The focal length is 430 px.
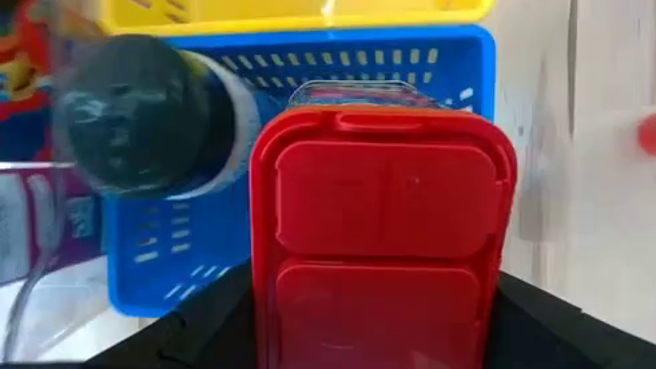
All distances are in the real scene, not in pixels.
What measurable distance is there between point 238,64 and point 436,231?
136mm

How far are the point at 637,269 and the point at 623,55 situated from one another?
101 millimetres

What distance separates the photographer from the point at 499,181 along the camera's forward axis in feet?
0.242

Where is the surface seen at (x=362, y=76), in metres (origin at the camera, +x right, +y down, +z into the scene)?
(0.015, -0.048, 0.196)

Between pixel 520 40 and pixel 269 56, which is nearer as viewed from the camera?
pixel 269 56

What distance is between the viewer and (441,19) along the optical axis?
6.16 inches

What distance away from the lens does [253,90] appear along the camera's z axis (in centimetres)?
15.6

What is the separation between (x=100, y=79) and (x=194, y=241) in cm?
11.8

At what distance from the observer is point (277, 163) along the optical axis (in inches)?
2.90

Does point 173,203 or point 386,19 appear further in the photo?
point 173,203

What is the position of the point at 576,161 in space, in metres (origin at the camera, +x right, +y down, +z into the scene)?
(0.118, -0.011, 0.206)

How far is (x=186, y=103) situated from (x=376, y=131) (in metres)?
0.061

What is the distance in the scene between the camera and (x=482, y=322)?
0.270ft

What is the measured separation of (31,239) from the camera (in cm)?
15.3

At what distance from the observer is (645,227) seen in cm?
20.3

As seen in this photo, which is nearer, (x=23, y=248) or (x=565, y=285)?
(x=23, y=248)

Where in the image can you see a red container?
(381, 256)

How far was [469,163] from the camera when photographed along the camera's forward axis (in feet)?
0.238
